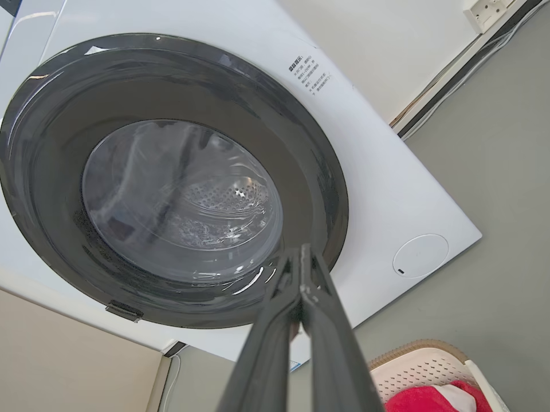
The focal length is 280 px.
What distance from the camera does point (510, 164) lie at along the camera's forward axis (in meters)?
0.530

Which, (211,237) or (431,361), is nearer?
(431,361)

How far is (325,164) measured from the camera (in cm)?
35.3

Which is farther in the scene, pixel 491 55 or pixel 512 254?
pixel 491 55

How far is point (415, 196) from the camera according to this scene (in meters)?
0.421

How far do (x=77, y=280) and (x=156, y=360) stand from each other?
3.062 feet

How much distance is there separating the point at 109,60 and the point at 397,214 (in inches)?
16.72

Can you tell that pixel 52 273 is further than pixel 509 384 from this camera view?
Yes

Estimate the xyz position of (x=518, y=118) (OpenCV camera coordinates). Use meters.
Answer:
(0.548, -0.199, 0.574)

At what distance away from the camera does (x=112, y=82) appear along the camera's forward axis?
0.307m

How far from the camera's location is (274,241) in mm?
443

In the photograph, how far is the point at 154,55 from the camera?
28.6 centimetres

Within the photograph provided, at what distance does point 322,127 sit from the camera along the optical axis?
357 mm

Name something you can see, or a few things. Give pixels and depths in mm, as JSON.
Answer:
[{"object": "basket", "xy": [424, 364], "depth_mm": 350}]

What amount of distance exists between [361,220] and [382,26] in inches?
24.02

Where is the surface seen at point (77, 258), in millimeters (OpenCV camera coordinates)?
(-312, 84, 462)

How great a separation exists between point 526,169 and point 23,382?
1510mm

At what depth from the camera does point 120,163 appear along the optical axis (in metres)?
0.410
